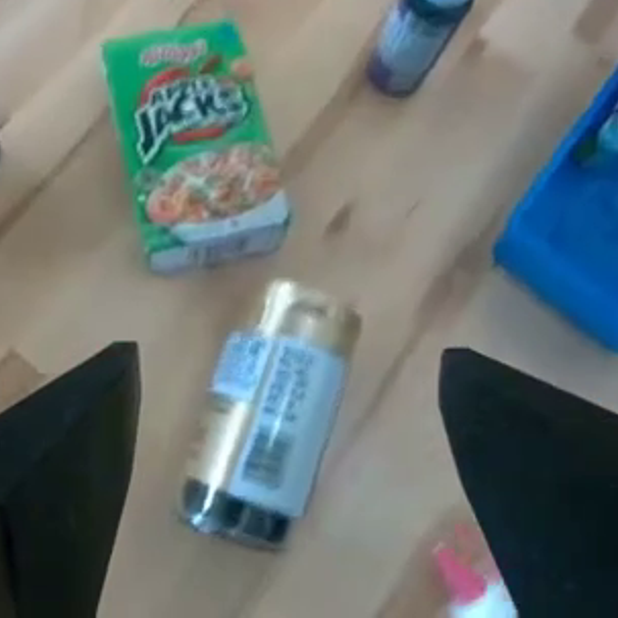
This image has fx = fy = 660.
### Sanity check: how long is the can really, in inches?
4.3 inches

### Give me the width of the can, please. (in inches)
2.3 inches

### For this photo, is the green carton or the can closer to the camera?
the can

